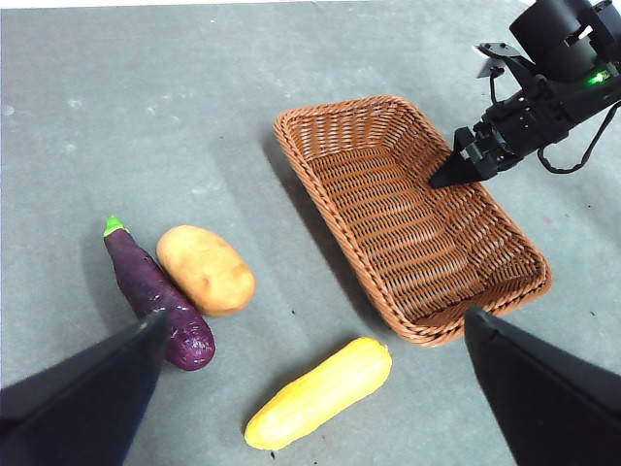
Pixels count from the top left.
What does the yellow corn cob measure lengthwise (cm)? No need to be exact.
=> 13
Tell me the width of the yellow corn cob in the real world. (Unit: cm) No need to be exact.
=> 4
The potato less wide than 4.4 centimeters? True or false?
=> False.
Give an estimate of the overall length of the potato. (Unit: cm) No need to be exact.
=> 9
